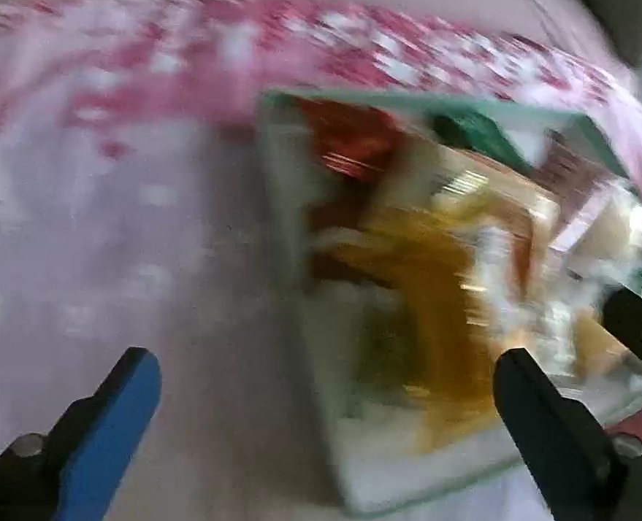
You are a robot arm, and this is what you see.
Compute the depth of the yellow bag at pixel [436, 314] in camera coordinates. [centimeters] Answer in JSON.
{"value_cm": 17.1}
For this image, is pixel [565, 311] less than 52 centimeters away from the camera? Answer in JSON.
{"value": true}
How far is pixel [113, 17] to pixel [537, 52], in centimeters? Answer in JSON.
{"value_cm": 42.7}
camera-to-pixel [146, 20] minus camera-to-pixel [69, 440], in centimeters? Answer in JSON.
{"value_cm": 22.7}
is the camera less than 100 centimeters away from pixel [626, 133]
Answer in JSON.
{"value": true}
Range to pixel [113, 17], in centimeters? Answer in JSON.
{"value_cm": 29.3}
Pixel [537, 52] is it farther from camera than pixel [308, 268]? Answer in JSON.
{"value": true}
